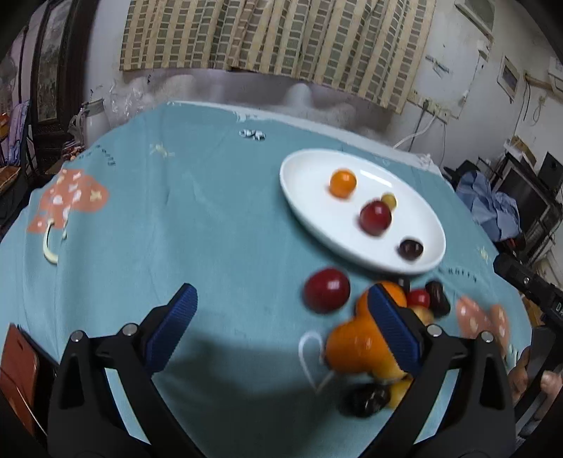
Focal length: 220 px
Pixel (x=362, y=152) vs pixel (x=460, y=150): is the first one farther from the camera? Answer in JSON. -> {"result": false}
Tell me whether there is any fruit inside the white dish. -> Yes, there is.
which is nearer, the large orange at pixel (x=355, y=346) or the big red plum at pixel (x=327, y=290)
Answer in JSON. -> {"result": "large orange"}
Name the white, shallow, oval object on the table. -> A dish or plate
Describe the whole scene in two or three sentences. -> A table covered with a blue-green patterned cloth holds a white oval dish with a few fruits in it, and more fruits lie on the cloth nearby. Dark gripper fingers reach in from the bottom of the view. Behind the table are a patterned beige curtain or blind, a pale wall and some household clutter.
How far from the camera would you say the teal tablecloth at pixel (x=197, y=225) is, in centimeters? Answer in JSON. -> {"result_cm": 20.8}
